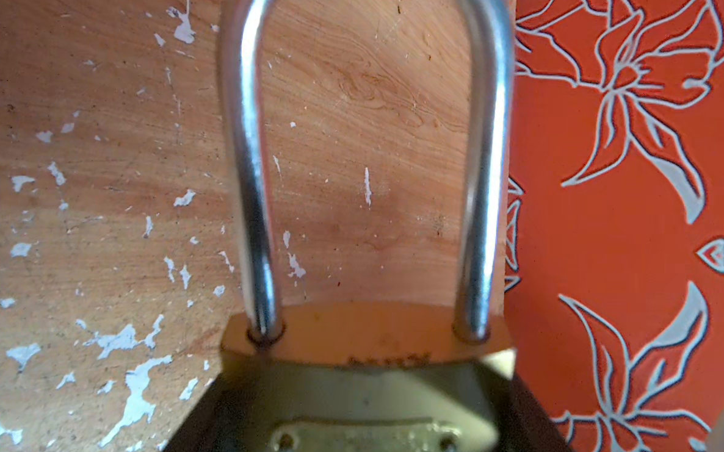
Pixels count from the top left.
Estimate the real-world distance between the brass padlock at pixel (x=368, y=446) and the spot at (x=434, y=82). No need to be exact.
About 38 centimeters.
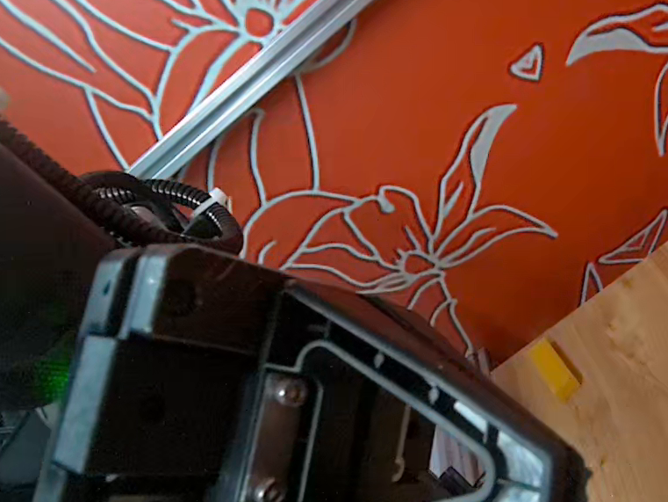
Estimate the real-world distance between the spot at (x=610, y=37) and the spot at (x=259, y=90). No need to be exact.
About 38 centimeters.
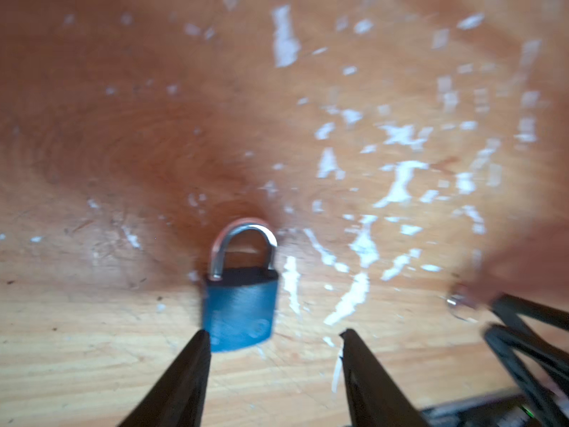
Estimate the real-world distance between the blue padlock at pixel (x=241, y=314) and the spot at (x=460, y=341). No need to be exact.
About 22 centimeters.
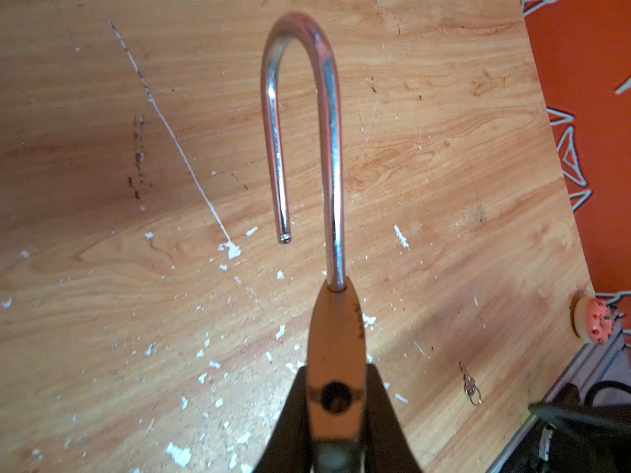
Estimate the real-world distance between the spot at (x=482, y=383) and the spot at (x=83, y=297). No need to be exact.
About 41 centimeters.
